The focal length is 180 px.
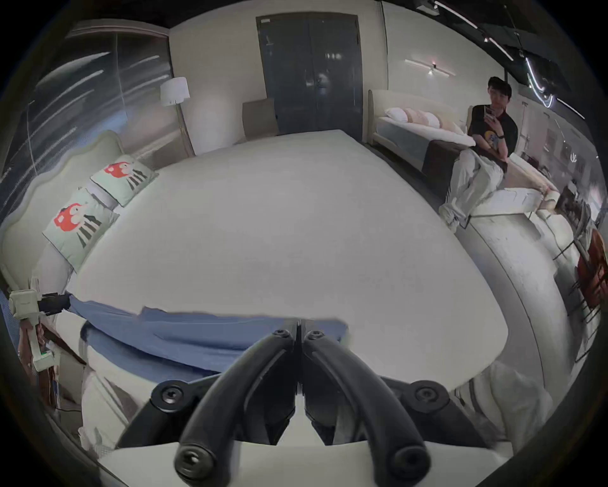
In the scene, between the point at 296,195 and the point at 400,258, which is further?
the point at 296,195

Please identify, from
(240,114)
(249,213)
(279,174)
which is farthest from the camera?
(240,114)

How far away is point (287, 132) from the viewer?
243.8cm

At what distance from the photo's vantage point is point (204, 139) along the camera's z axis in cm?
221.6

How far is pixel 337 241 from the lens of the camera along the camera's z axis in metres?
0.374

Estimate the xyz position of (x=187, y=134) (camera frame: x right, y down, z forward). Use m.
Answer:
(-1.779, -1.683, 2.038)

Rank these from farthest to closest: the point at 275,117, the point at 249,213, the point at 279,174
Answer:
the point at 275,117
the point at 279,174
the point at 249,213

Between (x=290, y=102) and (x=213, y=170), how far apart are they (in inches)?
85.35

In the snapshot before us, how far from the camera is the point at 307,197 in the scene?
50.4 centimetres

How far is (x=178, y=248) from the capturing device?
1.320 feet

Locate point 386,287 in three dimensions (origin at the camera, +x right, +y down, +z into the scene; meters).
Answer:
(0.144, 0.076, 0.290)

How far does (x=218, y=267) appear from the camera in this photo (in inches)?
13.82

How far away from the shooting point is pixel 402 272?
0.306m

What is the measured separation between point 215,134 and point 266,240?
277.4 cm

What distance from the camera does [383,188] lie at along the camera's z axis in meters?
0.519

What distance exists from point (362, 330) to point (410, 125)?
2467 mm

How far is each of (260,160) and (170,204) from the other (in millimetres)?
457

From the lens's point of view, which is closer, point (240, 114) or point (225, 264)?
point (225, 264)

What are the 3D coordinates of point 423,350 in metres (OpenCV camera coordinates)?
(0.183, 0.162, 0.204)

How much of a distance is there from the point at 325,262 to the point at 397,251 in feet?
0.508

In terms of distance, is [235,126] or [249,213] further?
[235,126]

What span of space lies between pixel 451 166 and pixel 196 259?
168.1 cm

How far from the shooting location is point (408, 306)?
0.260 meters
